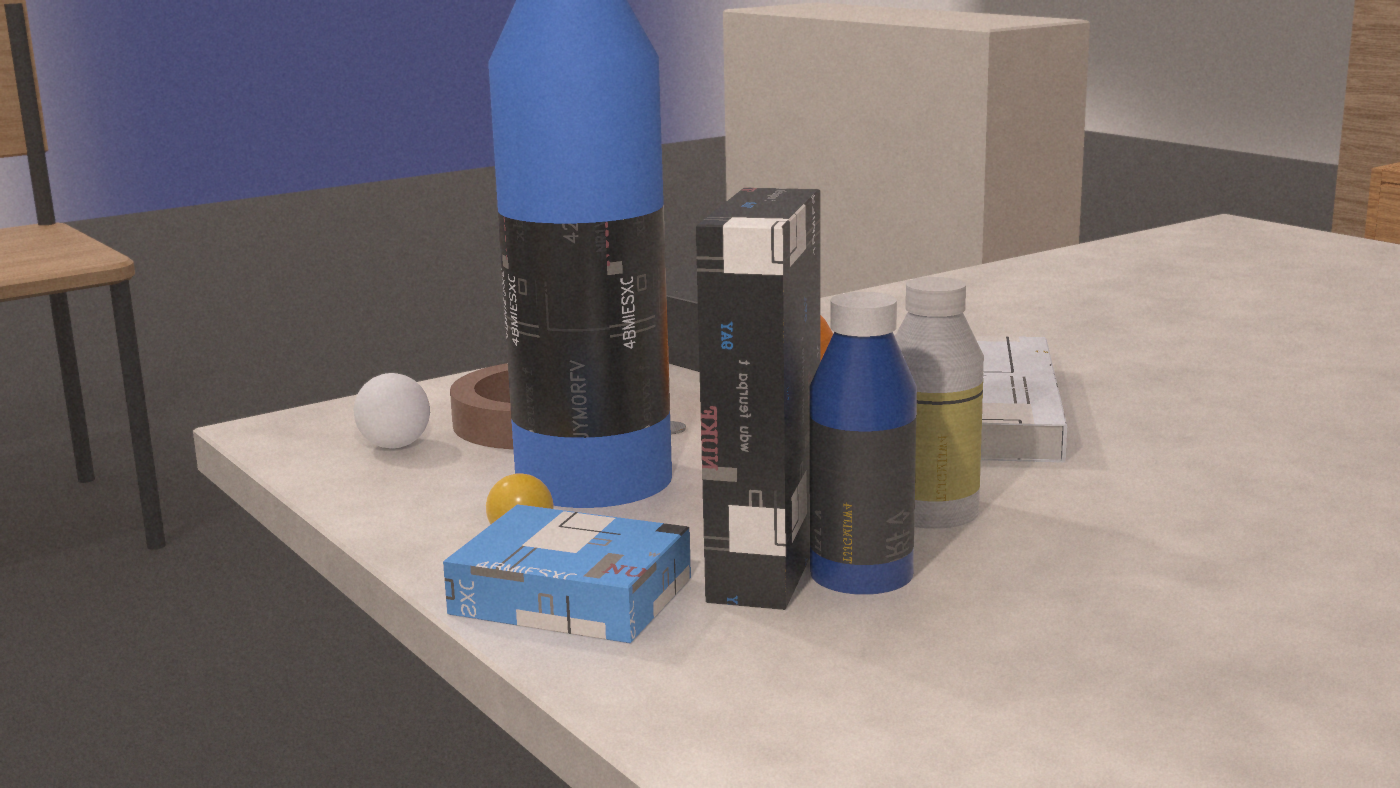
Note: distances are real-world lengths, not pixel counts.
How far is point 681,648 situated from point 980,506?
22.1 cm

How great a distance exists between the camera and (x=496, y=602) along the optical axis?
705mm

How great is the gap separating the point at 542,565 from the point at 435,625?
59 millimetres

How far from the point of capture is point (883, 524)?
71.8 cm

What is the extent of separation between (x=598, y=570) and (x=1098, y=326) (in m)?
0.587

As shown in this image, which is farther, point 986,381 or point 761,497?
point 986,381

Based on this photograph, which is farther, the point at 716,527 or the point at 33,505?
the point at 33,505

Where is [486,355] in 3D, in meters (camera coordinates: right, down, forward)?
(-0.472, -0.085, 3.454)

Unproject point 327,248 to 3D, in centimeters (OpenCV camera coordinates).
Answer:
(-108.6, -42.4, 455.6)

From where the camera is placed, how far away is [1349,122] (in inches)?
149.73

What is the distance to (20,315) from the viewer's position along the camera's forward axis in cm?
389.5

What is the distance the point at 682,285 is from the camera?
1.101m

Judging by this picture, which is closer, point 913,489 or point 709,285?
point 709,285

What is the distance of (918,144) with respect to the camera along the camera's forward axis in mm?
2560

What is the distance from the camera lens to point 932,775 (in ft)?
1.897

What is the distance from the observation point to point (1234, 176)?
5298 millimetres

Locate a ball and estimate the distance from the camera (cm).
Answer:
(391, 410), 91.2 cm

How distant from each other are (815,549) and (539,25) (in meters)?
0.291
